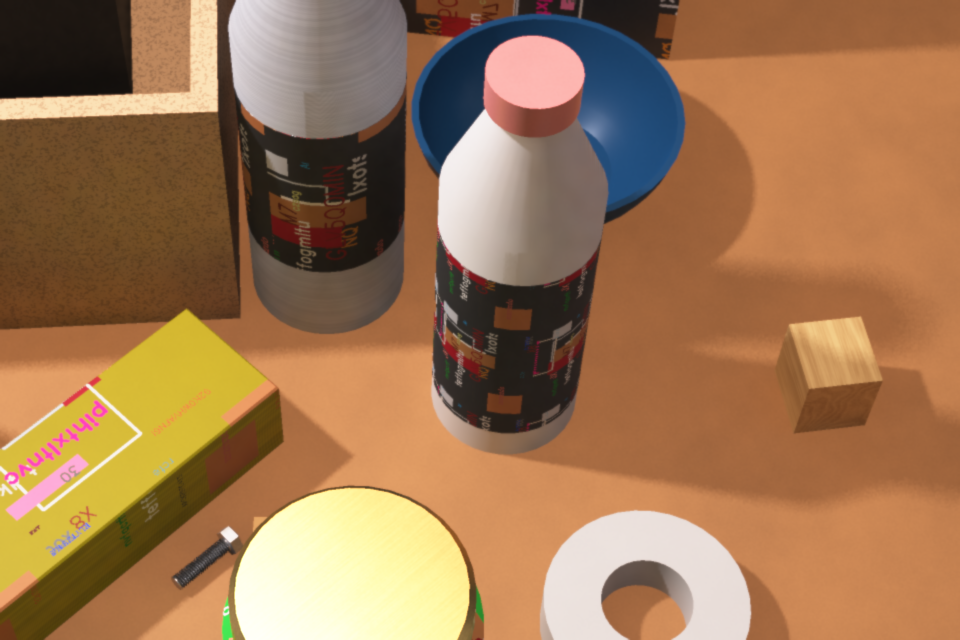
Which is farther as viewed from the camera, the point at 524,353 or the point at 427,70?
the point at 427,70

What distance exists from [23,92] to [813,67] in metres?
0.340

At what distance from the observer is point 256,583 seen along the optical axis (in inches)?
18.93

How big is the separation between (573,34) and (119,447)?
26.6 centimetres

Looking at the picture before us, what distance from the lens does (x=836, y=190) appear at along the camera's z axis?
0.757 meters

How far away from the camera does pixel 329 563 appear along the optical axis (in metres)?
0.485

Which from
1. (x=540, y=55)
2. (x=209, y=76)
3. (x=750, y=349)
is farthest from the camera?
(x=750, y=349)

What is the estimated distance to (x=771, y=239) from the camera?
740 mm

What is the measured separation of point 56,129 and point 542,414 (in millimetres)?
199

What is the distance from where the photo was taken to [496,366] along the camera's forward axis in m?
0.628

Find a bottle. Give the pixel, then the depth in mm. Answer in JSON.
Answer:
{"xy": [517, 254], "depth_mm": 575}

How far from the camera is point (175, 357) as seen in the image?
2.127 feet

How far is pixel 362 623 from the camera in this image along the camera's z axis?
47.5cm

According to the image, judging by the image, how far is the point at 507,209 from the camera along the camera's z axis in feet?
1.861

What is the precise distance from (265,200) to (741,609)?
0.221 metres

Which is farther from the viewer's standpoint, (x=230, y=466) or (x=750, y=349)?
(x=750, y=349)

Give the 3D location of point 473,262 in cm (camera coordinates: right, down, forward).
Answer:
(-0.2, -1.9, 58.7)

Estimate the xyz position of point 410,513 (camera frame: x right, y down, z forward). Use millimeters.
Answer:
(-19, 53, 495)
